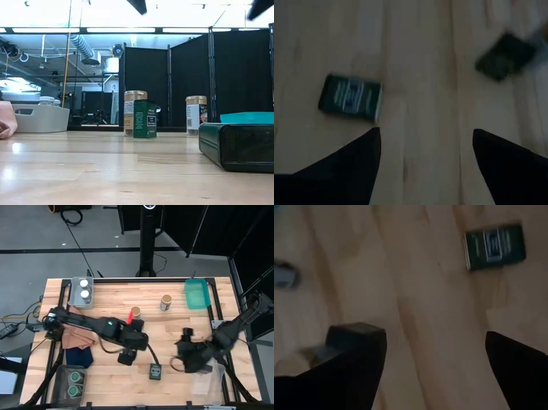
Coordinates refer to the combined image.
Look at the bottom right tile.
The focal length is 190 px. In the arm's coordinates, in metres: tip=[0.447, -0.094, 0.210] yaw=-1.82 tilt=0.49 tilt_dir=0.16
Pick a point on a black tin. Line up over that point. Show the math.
Black tin: pixel (495, 247)
Spot straight below the gripper: (452, 331)
Gap right in the picture ≈ 0.066 m
Gap up in the picture ≈ 0.125 m
Picture right, in the arm's axes = (cos(yaw), sin(yaw)) = (cos(-1.82), sin(-1.82)) = (-0.247, -0.969)
Picture up, in the arm's axes = (-sin(yaw), cos(yaw)) = (0.969, -0.247)
Move = gap right × picture right + gap up × picture up = 0.066 × (-0.247, -0.969) + 0.125 × (0.969, -0.247) = (0.105, -0.095) m
Target = tip + move = (0.447, -0.094) + (0.105, -0.095) = (0.552, -0.189) m
Distance to move = √(0.105² + (-0.095)²) = 0.142 m
Lined up to begin with (within 0.02 m)? 0.142 ≥ 0.02, so no
